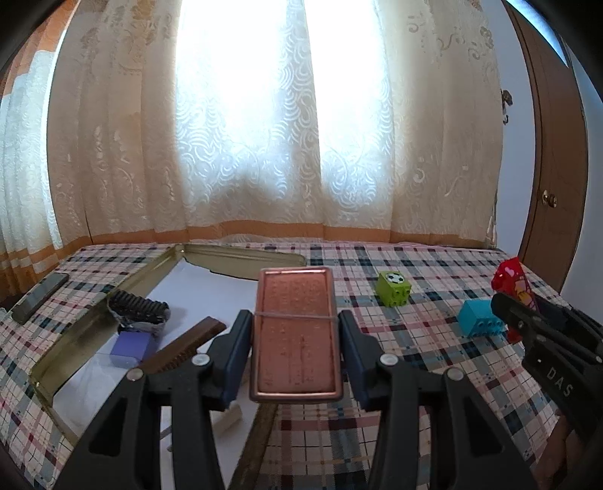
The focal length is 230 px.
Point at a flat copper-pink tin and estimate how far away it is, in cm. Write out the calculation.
Position in the image: (296, 336)
Edge pixels: (253, 335), (338, 335)
Span in pixels = 338 - 253 = 85 px
True span ≈ 4.0 cm
Distance = focal length × true span / span in pixels = 230 × 4.0 / 85 = 10.8 cm
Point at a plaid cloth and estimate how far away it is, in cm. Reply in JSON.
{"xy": [414, 357], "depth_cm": 19.5}
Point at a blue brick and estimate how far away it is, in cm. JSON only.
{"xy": [478, 318], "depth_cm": 19.4}
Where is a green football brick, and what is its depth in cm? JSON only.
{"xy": [394, 286], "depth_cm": 26.2}
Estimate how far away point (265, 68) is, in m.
0.299
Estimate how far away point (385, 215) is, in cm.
43.8
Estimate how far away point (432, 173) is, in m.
0.391
